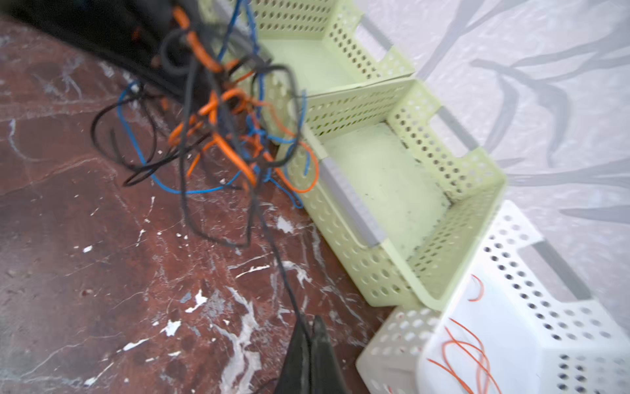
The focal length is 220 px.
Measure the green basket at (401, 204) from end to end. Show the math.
Real span: about 21.2 cm
Edge pixels: (338, 91), (461, 276)
Span in the image = sqrt((461 - 338)^2 + (276 - 91)^2) = 222 px
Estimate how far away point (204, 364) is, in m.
0.163
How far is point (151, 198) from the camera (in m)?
0.199
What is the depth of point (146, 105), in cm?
23.7
